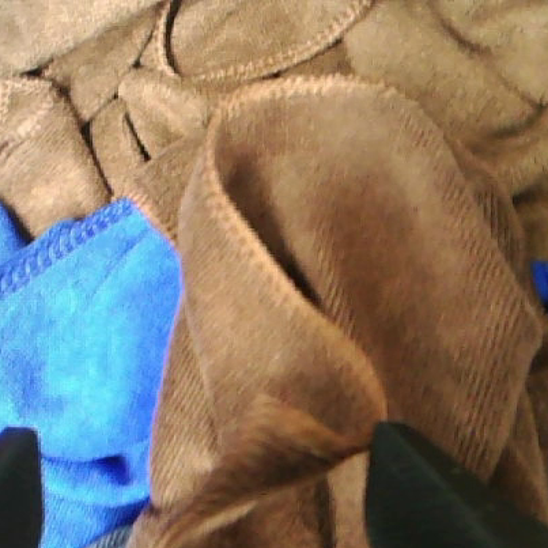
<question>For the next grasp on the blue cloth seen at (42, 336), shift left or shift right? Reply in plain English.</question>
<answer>To reach the blue cloth seen at (42, 336), the hand has to go left.</answer>
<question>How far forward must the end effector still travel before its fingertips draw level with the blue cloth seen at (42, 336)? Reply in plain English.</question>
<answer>Looking down the gripper's axis, the fingertips are behind the blue cloth seen at (42, 336) by 7.6 centimetres.</answer>
